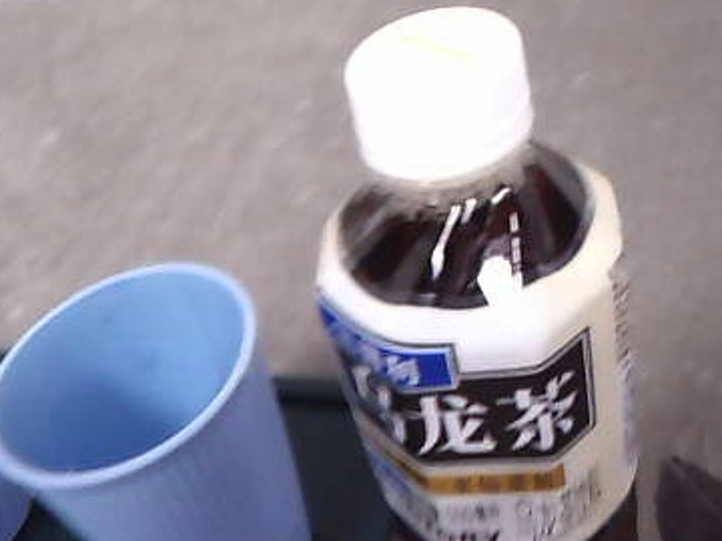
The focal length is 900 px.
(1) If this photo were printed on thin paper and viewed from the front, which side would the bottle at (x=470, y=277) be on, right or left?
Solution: right
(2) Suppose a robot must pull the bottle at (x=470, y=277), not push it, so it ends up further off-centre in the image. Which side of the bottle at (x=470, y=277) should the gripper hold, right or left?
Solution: right
